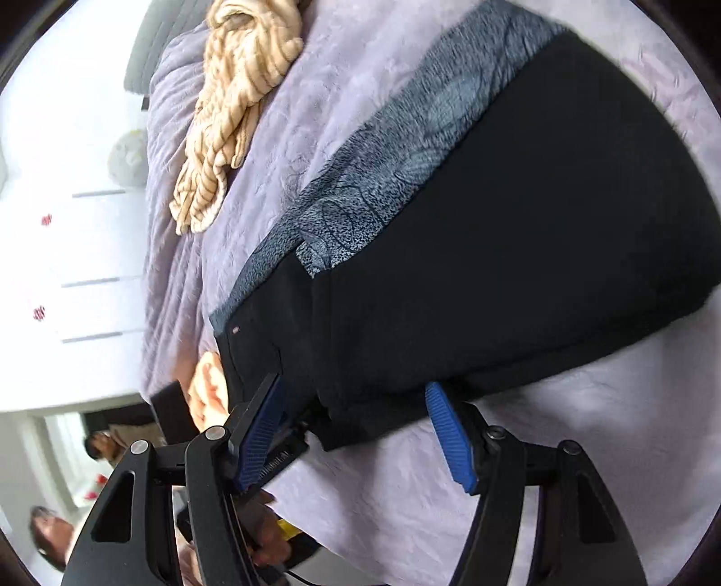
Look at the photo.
Compare the striped beige garment at (235,104) with the pants at (517,252): which one is closer to the camera? Answer: pants
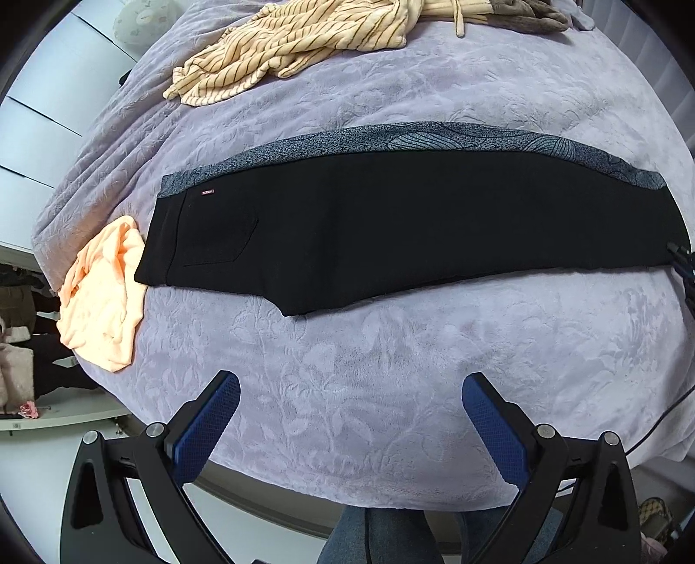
Compare the spot at (437,188) with the spot at (478,361): which one is closer to the camera? Answer: spot at (478,361)
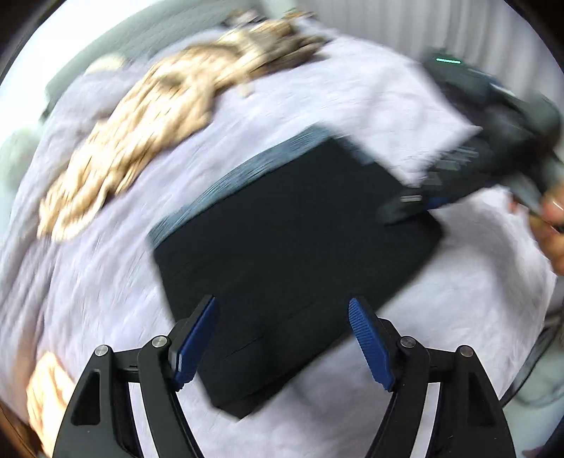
Compare the lilac blanket at (105,299) with the black pants at (292,254): which one is closer to the camera? Answer: black pants
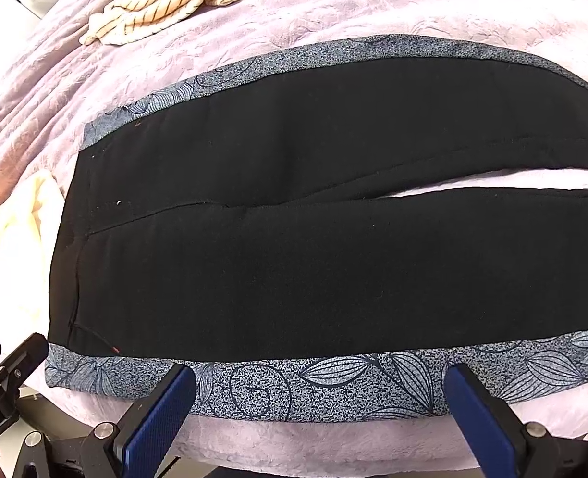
Compare the spot at (386,252) with the spot at (243,221): which one is closer to the camera? Answer: spot at (386,252)
